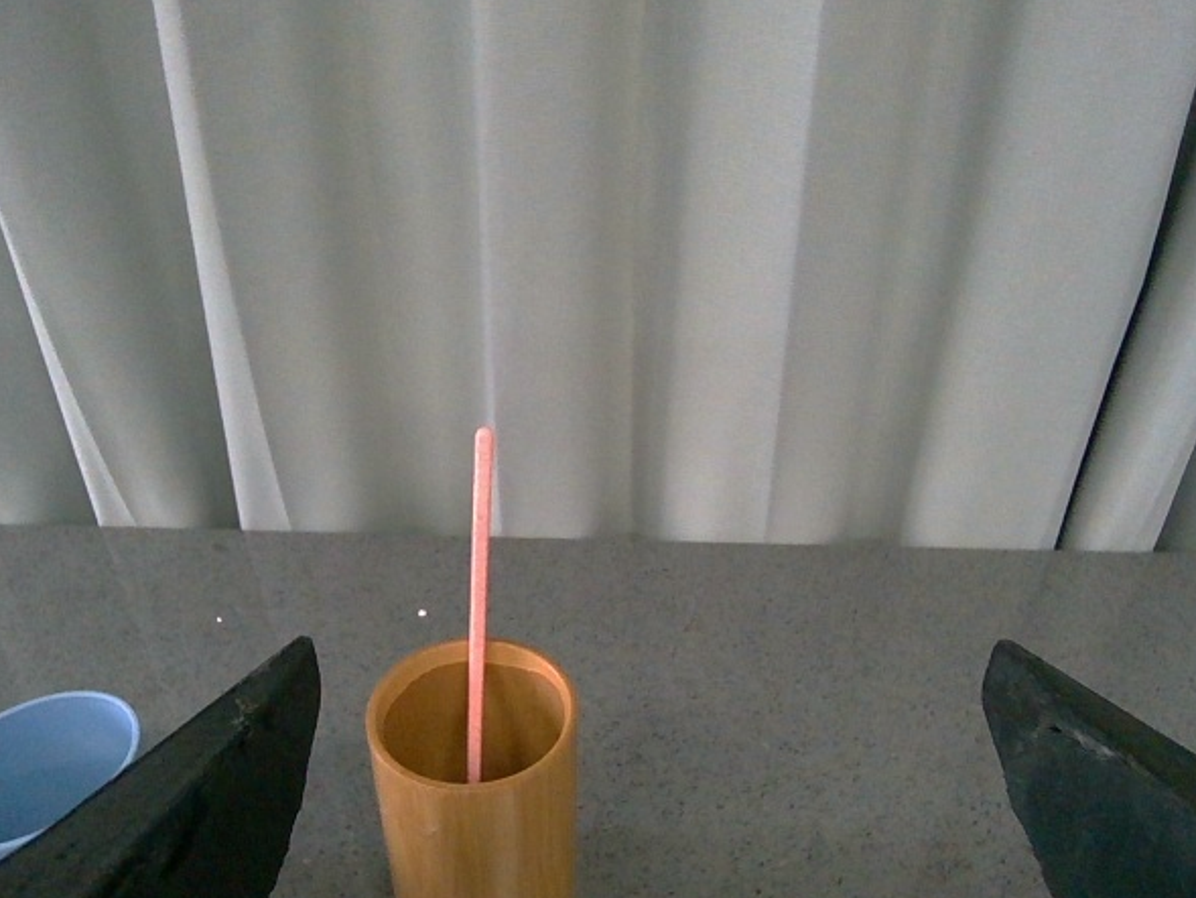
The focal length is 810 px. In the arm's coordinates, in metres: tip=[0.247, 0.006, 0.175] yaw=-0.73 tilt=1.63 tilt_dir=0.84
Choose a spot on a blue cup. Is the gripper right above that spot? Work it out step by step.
Blue cup: pixel (23, 779)
Going straight down, the gripper lands: below the picture
Error right in the picture ≈ -0.254 m
Error up in the picture ≈ 0.176 m
Picture right, in the arm's axes = (cos(yaw), sin(yaw)) = (cos(-0.73), sin(-0.73)) = (0.745, -0.667)
Picture up, in the arm's axes = (-sin(yaw), cos(yaw)) = (0.667, 0.745)
Move = error right × picture right + error up × picture up = -0.254 × (0.745, -0.667) + 0.176 × (0.667, 0.745) = (-0.072, 0.301) m
New position = tip + move = (0.247, 0.006) + (-0.072, 0.301) = (0.175, 0.307) m
Length of the move = √((-0.072)² + 0.301²) = 0.309 m
Lined up (within 0.02 m)? 0.309 ≥ 0.02, so no
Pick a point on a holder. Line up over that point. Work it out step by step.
Holder: pixel (470, 811)
Going straight down, the gripper lands: below the picture
Error right in the picture ≈ -0.048 m
Error up in the picture ≈ 0.122 m
Picture right, in the arm's axes = (cos(yaw), sin(yaw)) = (cos(-0.73), sin(-0.73)) = (0.745, -0.667)
Picture up, in the arm's axes = (-sin(yaw), cos(yaw)) = (0.667, 0.745)
Move = error right × picture right + error up × picture up = -0.048 × (0.745, -0.667) + 0.122 × (0.667, 0.745) = (0.046, 0.123) m
New position = tip + move = (0.247, 0.006) + (0.046, 0.123) = (0.293, 0.129) m
Length of the move = √(0.046² + 0.123²) = 0.131 m
Lined up to begin with (within 0.02 m)? 0.131 ≥ 0.02, so no
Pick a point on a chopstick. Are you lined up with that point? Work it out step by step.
Chopstick: pixel (478, 592)
Going straight down, the gripper lands: below the picture
Error right in the picture ≈ -0.049 m
Error up in the picture ≈ 0.199 m
Picture right, in the arm's axes = (cos(yaw), sin(yaw)) = (cos(-0.73), sin(-0.73)) = (0.745, -0.667)
Picture up, in the arm's axes = (-sin(yaw), cos(yaw)) = (0.667, 0.745)
Move = error right × picture right + error up × picture up = -0.049 × (0.745, -0.667) + 0.199 × (0.667, 0.745) = (0.096, 0.181) m
New position = tip + move = (0.247, 0.006) + (0.096, 0.181) = (0.343, 0.187) m
Length of the move = √(0.096² + 0.181²) = 0.205 m
Lined up (within 0.02 m)? 0.205 ≥ 0.02, so no
